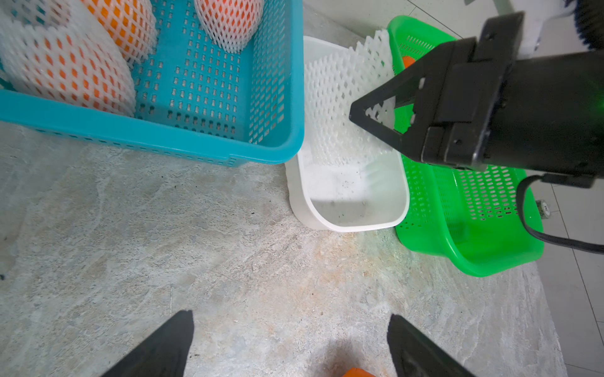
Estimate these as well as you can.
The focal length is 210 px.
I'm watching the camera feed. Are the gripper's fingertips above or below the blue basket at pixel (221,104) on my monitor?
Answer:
below
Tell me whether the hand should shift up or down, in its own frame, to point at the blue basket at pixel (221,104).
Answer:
up
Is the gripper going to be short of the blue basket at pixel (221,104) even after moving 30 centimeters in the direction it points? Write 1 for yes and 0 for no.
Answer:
0
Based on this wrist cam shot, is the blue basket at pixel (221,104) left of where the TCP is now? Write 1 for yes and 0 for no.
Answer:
1
